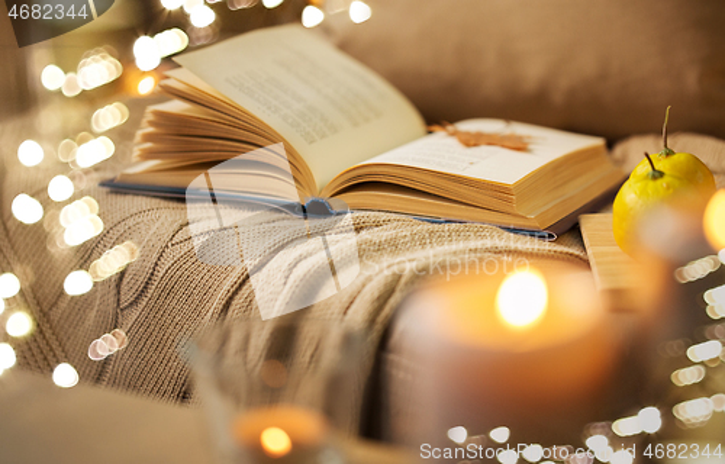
- greater camera distance (the book page near 309,96, the lit candle near 515,350): The book page.
- the lit candle near 515,350 width estimate: 7 centimeters.
- the dried autumn leaf depth: 44 centimeters.
